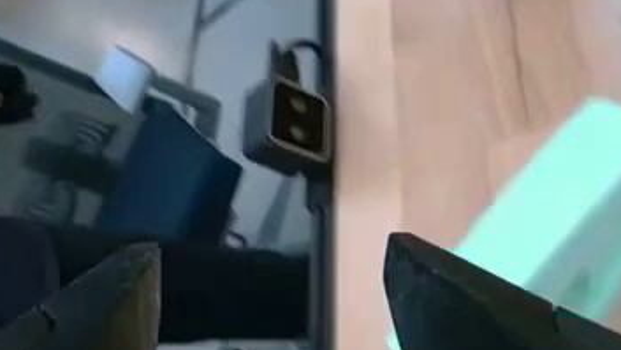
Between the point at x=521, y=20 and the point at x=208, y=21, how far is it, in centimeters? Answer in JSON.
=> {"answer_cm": 221.1}
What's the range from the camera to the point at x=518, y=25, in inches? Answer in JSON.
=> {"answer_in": 11.1}
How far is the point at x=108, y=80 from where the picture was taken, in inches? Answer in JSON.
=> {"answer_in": 43.7}
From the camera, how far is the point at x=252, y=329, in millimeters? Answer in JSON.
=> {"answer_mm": 759}
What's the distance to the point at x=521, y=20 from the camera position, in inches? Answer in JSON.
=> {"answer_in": 11.0}
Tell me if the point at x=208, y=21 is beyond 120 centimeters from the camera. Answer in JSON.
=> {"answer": true}
